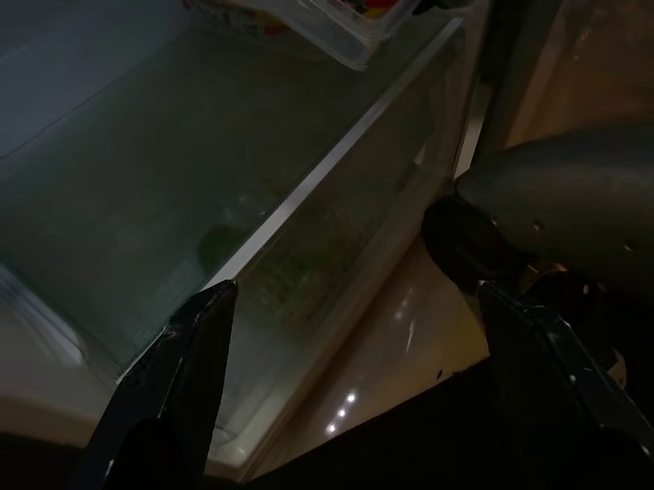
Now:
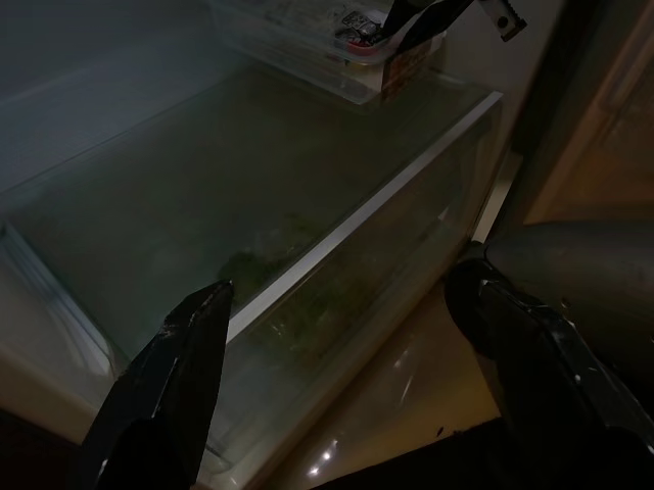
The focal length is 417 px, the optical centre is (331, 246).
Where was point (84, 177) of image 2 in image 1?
[32, 166]
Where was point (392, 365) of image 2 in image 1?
[392, 317]
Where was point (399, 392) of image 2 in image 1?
[396, 342]
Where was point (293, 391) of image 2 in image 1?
[288, 355]
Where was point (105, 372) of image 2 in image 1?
[78, 363]
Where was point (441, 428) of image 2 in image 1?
[441, 371]
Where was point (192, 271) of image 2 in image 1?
[159, 248]
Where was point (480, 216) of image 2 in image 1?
[458, 155]
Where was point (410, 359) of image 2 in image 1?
[404, 308]
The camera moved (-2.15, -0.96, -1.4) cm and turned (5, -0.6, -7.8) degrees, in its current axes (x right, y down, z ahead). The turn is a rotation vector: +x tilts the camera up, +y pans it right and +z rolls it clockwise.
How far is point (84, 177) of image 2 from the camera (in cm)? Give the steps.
In image 1: (32, 166)
Lens distortion: small
Corrected for the turn = (32, 166) rotated by (-5, 0.6, 7.8) degrees = (54, 165)
Parallax in x = 54 - 84 = -30 px
Pixels from centre = 54 - 331 = -277 px
Depth = (focal length × move right - pixels from centre × move ahead) / parallax = (417 × (-2.15) - (-277) × (-1.4)) / (-30) = (-896.55 - 387.8) / (-30) = -1284.35 / (-30) = 42.8 cm
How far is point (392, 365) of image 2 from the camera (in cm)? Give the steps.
In image 1: (392, 317)
Lens distortion: small
Corrected for the turn = (392, 317) rotated by (-5, 0.6, 7.8) degrees = (385, 363)
Parallax in x = 385 - 392 = -7 px, too small to triangulate
Depth ≈ 64.9 cm
